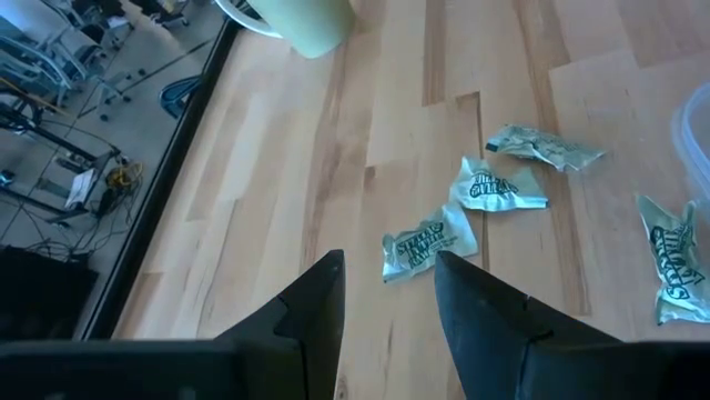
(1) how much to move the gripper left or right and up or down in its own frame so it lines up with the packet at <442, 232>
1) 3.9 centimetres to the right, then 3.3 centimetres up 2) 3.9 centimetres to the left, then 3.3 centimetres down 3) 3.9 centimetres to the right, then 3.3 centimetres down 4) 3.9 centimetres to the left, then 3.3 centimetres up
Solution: 3
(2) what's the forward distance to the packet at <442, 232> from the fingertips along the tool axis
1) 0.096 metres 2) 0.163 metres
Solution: 1
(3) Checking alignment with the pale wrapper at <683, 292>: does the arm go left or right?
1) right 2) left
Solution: 1
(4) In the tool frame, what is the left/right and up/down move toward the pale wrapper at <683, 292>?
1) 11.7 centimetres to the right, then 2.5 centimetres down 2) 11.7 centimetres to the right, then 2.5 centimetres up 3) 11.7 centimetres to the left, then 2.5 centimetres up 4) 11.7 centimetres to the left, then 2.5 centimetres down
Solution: 1
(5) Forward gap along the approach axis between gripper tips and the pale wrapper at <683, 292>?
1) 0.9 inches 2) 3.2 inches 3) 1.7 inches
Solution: 1
